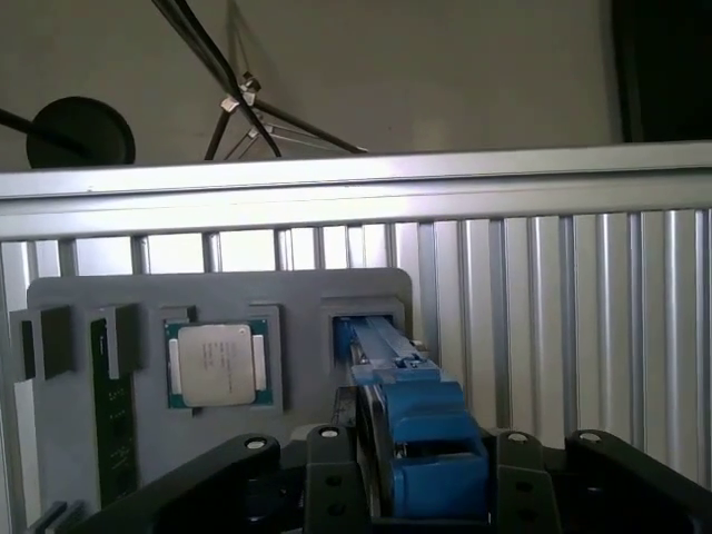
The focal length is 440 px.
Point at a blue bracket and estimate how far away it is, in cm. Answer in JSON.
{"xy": [438, 462], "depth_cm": 10.0}
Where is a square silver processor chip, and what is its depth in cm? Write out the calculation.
Location: (216, 362)
Edge pixels: (214, 325), (218, 405)
Size in pixels = sqrt((218 - 214)^2 + (405 - 325)^2) = 80 px
True size: about 4.3 cm
Distance from the camera = focal length * true size / size in pixels = 440 * 4.3 / 80 = 23.6 cm
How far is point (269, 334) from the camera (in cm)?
24.1
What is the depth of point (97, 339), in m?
0.219
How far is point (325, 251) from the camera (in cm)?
25.7
